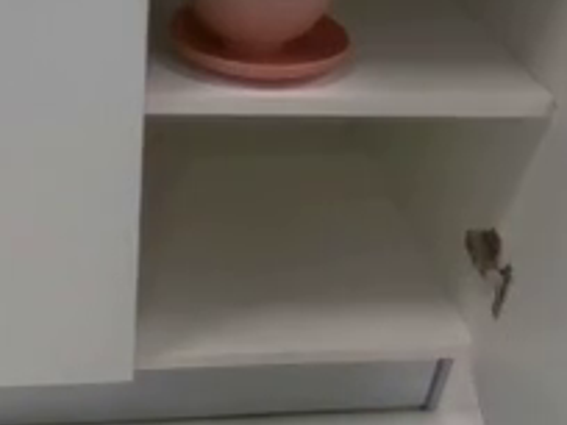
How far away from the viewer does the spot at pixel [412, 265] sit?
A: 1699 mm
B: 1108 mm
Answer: B
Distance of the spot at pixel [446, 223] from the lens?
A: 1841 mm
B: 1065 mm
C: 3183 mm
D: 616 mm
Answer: B
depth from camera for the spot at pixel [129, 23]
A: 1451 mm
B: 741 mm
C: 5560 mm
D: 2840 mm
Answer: B
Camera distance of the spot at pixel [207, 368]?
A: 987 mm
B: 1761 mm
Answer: A
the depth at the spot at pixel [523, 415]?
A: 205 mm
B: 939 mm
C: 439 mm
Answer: B
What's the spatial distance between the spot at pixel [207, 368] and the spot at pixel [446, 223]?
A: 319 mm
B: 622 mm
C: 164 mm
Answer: A
